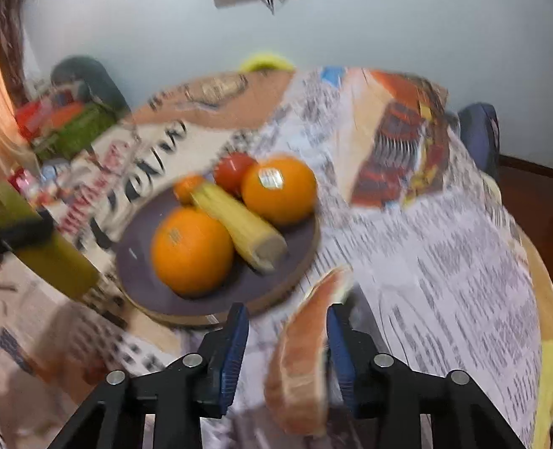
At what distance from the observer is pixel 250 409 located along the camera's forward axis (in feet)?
0.44

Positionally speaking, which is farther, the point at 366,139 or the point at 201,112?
the point at 201,112

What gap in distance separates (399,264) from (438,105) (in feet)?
1.31

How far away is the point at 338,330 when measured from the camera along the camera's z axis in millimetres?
90

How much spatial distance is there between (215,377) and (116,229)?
0.891ft

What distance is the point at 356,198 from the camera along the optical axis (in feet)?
0.83

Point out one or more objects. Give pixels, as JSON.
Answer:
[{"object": "pink pomelo segment", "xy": [306, 370]}]

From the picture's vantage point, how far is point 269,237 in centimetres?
19.2

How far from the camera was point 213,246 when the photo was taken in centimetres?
17.6

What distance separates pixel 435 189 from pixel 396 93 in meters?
0.23

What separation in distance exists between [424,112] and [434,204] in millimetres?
233

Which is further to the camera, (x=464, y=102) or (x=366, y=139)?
(x=464, y=102)

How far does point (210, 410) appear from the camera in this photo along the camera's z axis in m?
0.06

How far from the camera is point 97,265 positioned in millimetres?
238

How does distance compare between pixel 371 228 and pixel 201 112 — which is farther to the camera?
pixel 201 112

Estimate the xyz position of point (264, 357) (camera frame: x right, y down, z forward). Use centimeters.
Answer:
(-0.9, 8.9, 15.9)

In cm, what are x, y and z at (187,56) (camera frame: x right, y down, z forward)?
(-46.5, -88.4, 109.6)

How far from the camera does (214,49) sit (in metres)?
1.06
